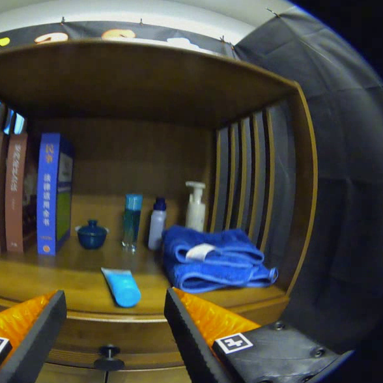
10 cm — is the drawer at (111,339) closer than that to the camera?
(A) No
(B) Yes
A
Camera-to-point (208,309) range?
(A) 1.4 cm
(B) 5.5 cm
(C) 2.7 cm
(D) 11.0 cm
D
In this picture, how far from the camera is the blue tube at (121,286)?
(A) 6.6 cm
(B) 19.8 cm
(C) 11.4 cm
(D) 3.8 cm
B
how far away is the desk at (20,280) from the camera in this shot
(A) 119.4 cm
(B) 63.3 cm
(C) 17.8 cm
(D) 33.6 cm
C
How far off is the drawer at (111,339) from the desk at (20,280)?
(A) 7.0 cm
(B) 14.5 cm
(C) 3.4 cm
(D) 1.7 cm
B
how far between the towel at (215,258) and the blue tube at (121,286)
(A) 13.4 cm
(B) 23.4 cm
A
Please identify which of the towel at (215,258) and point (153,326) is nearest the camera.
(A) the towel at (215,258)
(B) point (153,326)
B
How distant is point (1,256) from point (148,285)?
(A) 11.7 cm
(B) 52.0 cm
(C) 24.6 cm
C
